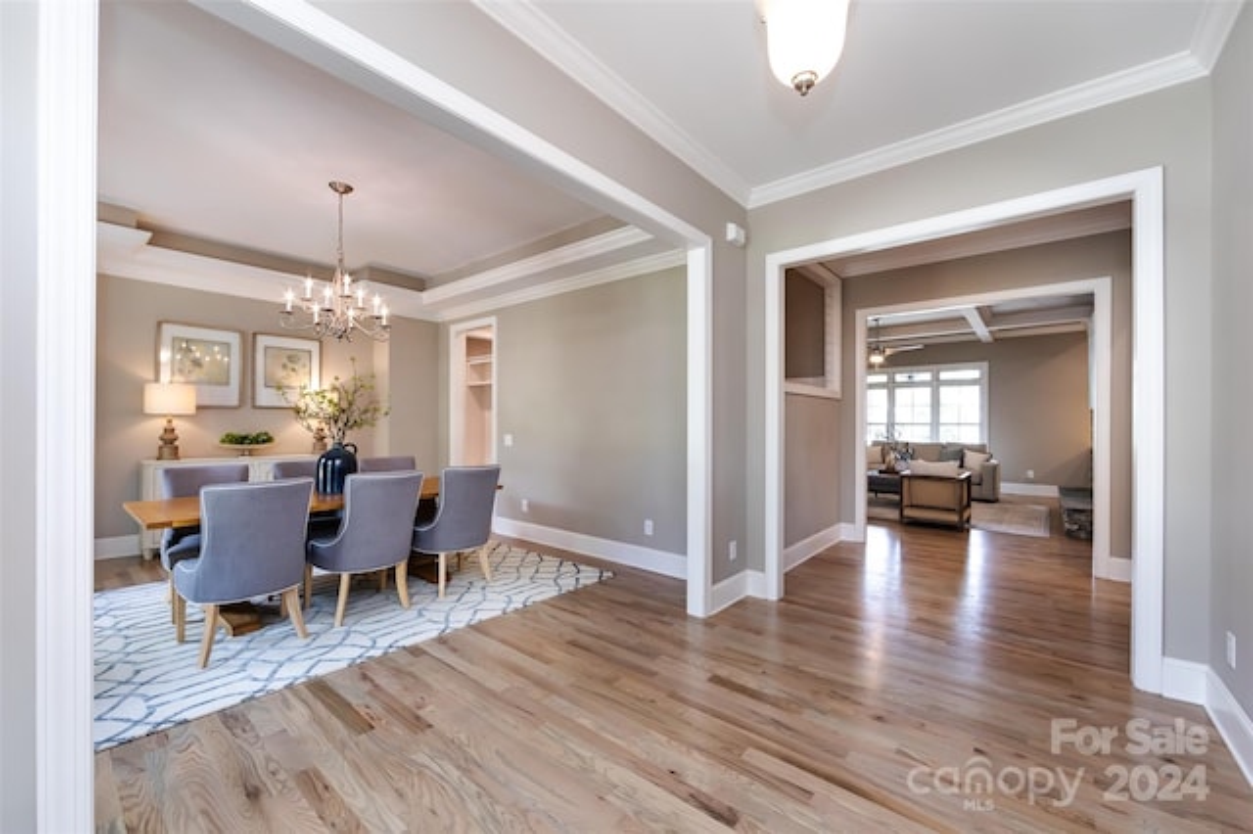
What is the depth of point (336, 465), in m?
3.61
